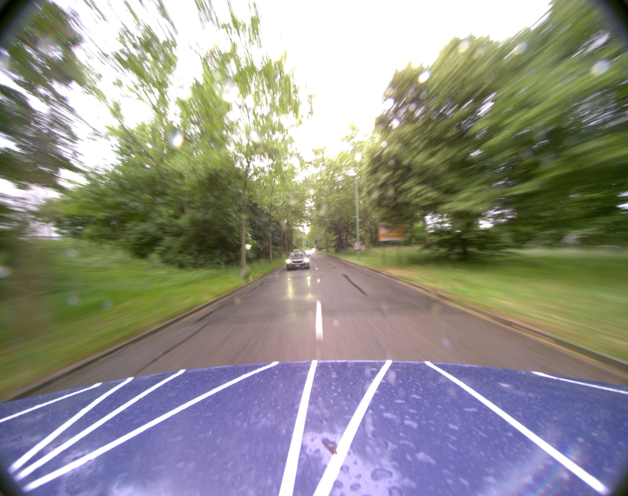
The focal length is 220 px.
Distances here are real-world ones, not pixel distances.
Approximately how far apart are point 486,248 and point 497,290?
20.9 ft

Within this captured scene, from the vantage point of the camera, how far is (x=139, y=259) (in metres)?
15.6

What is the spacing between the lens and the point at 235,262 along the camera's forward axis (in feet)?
64.0

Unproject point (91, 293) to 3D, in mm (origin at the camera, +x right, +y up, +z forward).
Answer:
(-7648, -1461, 7549)

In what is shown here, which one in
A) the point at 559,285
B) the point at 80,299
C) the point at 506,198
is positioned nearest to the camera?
the point at 559,285

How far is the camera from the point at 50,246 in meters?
13.0

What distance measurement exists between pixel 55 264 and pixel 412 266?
62.0ft

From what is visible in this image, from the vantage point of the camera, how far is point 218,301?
7.74 meters

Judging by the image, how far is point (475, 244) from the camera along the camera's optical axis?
12722 mm

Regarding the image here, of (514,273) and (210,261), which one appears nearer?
(514,273)

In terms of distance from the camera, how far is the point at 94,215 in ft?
48.2

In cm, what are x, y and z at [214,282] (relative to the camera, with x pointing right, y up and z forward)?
(-512, -159, 1118)

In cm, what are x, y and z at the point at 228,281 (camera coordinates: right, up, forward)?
(-423, -152, 1073)

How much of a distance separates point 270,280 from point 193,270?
19.2 ft

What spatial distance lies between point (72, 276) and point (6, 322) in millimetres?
5380

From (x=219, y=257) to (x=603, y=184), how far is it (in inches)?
738

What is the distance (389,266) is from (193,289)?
37.7 ft

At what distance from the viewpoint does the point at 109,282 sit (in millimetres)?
9376

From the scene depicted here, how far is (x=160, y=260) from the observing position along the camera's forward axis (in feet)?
46.0

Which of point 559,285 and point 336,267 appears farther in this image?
point 336,267

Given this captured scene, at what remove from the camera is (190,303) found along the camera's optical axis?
23.5 ft

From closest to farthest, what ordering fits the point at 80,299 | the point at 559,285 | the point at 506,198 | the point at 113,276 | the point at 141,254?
the point at 559,285 < the point at 80,299 < the point at 506,198 < the point at 113,276 < the point at 141,254

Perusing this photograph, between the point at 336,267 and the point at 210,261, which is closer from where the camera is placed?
the point at 210,261
